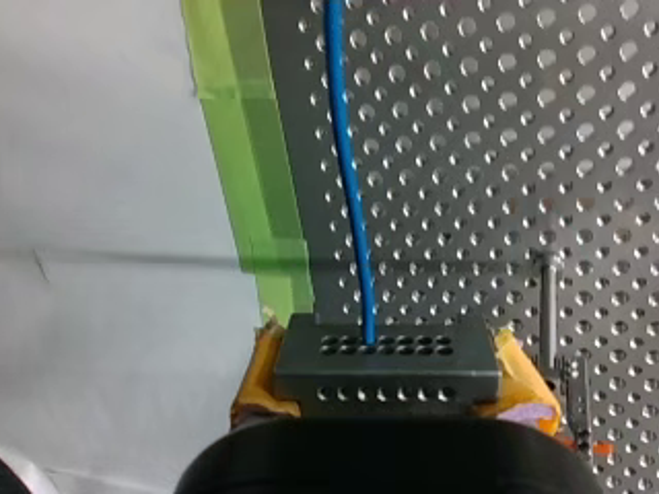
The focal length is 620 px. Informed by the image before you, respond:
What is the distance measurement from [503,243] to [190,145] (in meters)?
0.207

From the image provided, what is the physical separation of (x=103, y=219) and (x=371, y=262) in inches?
7.84

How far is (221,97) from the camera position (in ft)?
1.269

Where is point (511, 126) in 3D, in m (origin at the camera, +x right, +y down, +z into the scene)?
(0.100, -0.066, 0.337)

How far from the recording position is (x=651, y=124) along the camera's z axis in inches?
12.36

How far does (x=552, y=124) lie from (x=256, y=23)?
0.176 meters

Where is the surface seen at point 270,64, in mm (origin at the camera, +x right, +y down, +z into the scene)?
(-34, -106, 368)

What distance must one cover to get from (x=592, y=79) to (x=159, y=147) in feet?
0.875

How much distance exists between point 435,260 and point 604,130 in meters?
0.122

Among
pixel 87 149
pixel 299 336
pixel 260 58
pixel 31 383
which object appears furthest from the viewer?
pixel 31 383

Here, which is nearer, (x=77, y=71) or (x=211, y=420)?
(x=77, y=71)

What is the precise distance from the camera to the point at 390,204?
378 mm

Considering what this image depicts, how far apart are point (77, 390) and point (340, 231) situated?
0.306m

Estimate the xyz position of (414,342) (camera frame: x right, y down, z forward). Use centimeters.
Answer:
(1.6, 1.8, 11.7)

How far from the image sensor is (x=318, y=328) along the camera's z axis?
0.125m

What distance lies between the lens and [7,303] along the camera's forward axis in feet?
1.739

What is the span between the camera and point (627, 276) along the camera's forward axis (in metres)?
0.348

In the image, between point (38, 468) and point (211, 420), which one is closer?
point (211, 420)

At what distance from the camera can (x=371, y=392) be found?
111 mm

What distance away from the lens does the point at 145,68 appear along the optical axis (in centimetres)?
39.7

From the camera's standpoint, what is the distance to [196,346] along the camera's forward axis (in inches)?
18.87

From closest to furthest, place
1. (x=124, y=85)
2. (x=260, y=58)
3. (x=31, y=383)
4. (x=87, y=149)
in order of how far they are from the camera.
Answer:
(x=260, y=58) < (x=124, y=85) < (x=87, y=149) < (x=31, y=383)

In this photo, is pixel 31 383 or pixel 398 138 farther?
pixel 31 383
